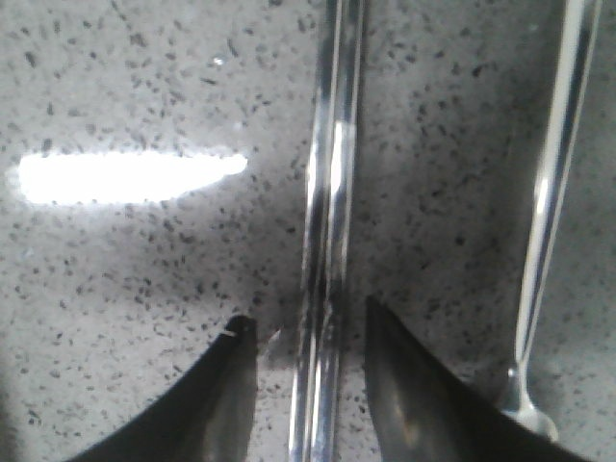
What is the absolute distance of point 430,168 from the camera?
0.115 meters

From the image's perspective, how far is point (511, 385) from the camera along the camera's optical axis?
13.5 centimetres

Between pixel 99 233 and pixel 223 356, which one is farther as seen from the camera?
pixel 99 233

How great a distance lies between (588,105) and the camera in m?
0.111

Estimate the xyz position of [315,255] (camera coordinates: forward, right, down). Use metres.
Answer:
(0.122, 0.003, 0.009)

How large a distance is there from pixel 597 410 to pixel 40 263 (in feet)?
0.524

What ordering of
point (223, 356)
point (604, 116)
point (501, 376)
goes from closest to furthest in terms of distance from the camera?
point (223, 356)
point (604, 116)
point (501, 376)

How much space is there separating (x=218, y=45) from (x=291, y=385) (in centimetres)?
9.2

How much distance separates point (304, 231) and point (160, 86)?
48 mm

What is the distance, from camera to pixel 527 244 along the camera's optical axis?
0.122 m

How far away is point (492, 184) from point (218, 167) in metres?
0.067

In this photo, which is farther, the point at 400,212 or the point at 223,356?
the point at 400,212

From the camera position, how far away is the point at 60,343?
13.0 cm

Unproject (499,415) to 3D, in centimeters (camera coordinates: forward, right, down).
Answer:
(7.2, 2.9, 2.9)

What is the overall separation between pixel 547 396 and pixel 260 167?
0.104m

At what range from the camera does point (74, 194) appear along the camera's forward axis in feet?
0.383

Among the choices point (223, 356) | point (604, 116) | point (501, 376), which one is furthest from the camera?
point (501, 376)

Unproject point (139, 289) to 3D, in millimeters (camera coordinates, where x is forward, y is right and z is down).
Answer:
(125, -44, 18)

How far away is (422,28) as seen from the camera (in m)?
0.105

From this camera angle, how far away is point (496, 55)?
10.7 centimetres

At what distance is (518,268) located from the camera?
0.124 m

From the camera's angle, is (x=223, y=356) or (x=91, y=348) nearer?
(x=223, y=356)
